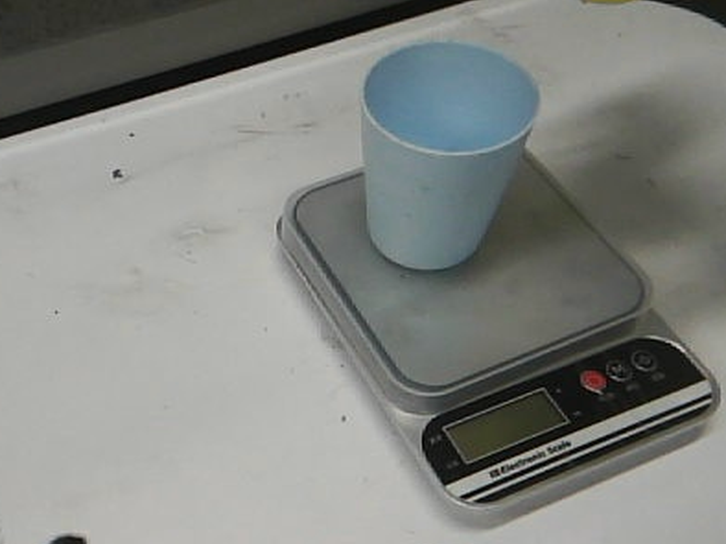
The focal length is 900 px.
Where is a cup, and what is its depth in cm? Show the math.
Pixel: (448, 107)
Endpoints: (450, 43), (450, 266)
Size in pixels = 266 - 43 = 223 px
Real size ≈ 9.9 cm
Distance = focal length * real size / size in pixels = 900 * 9.9 / 223 = 40.0 cm
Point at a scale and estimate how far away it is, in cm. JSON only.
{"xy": [522, 366], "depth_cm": 41.6}
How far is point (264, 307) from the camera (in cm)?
48.0
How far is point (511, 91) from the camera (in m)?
0.396
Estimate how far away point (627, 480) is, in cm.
41.7
